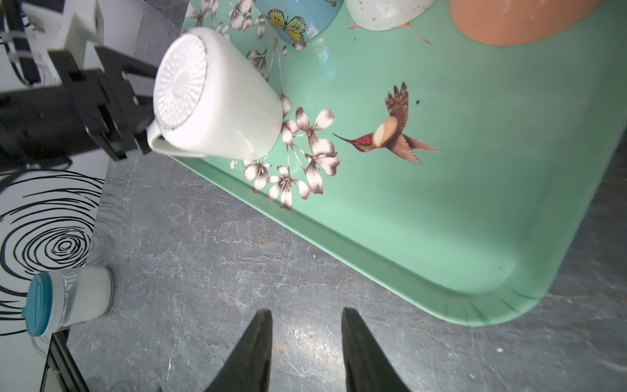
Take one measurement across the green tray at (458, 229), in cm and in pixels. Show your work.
True size ≈ 19.6 cm
Edge pixels: (402, 28), (402, 296)
Size in the image = 296 - 28 = 268 px
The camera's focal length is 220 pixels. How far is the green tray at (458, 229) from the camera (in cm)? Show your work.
Depth = focal length × true size / size in the image = 220 × 19.6 / 268 = 16.1 cm
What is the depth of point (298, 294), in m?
0.21
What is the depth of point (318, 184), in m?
0.20
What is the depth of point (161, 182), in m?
0.34
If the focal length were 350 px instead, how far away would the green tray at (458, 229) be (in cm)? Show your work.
Depth = focal length × true size / size in the image = 350 × 19.6 / 268 = 25.6 cm
